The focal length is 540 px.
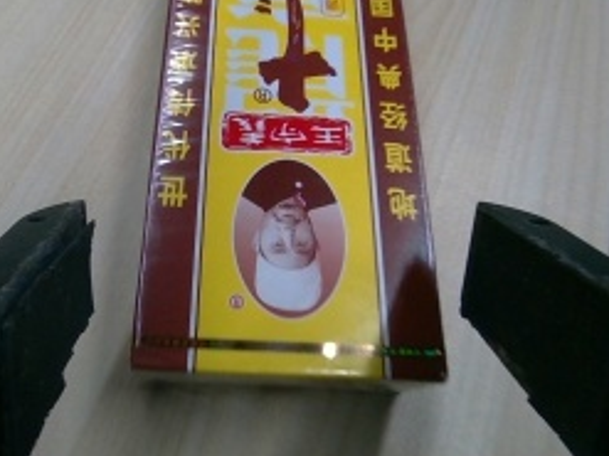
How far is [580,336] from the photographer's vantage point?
0.253 feet

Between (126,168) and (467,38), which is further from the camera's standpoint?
(467,38)

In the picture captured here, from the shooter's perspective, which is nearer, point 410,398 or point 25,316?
point 25,316

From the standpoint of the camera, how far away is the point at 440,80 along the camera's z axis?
158 mm

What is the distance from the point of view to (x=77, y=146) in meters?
0.130

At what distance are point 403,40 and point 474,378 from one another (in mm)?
79

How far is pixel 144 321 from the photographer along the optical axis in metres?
0.095

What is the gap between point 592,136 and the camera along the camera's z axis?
0.525 ft

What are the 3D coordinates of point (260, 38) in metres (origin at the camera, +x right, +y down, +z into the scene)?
(-0.010, -0.044, 0.121)

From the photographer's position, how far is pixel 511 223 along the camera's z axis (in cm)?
9.1

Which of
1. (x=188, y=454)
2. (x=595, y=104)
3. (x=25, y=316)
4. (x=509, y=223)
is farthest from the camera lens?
(x=595, y=104)

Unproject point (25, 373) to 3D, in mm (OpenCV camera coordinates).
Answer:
(-36, 19, 66)

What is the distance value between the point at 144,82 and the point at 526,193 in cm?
10.6

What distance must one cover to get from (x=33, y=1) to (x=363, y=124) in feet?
0.346

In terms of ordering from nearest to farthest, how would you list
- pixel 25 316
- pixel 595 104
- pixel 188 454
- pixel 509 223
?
pixel 25 316 < pixel 509 223 < pixel 188 454 < pixel 595 104

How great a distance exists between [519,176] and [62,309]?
12.2cm

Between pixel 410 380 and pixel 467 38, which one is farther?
pixel 467 38

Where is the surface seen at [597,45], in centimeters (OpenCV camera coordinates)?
(8.9, -5.6, 17.4)

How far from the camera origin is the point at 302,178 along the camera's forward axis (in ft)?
0.360

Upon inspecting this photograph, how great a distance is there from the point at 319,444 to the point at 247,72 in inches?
3.23

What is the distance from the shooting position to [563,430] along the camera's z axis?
81 mm

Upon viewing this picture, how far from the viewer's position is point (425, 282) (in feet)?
0.341

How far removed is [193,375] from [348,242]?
3.9 cm
